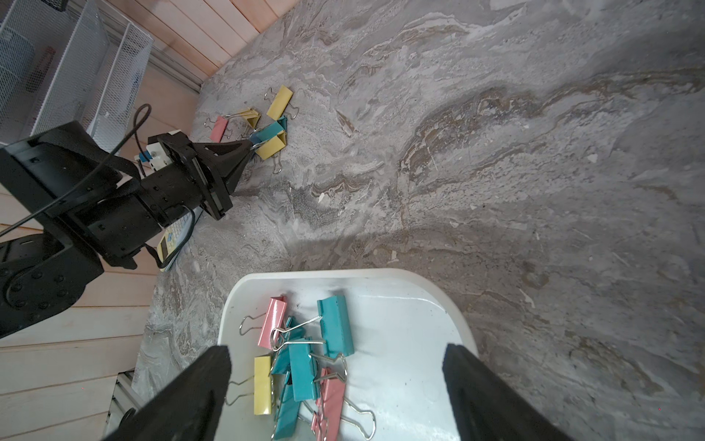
Q1. Looking at the image, is the pink binder clip @ column 277, row 302 situated on the gripper's left or right? Reply in plain English.
A1. Hmm, left.

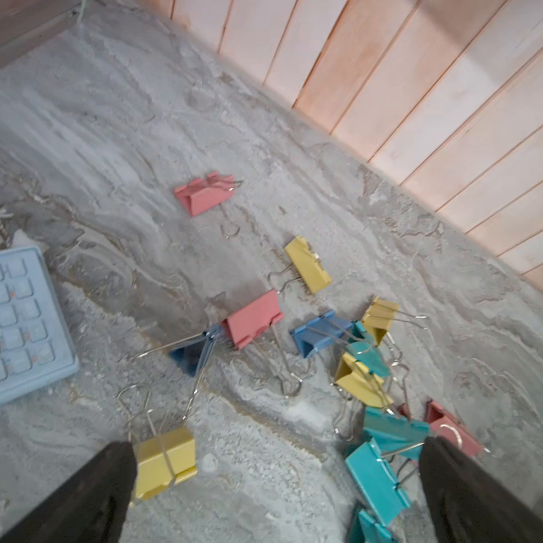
Q2. Looking at the image, is the teal clip @ column 370, row 470 situated on the gripper's left or right? Reply in plain English.
A2. Hmm, right.

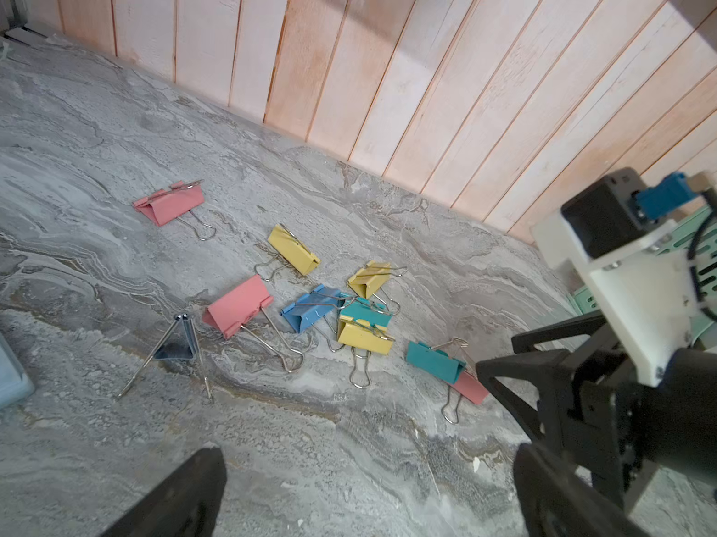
Q3. Looking at the image, is the yellow clip @ column 286, row 243 situated on the gripper's left or right? Reply in plain English.
A3. Hmm, left.

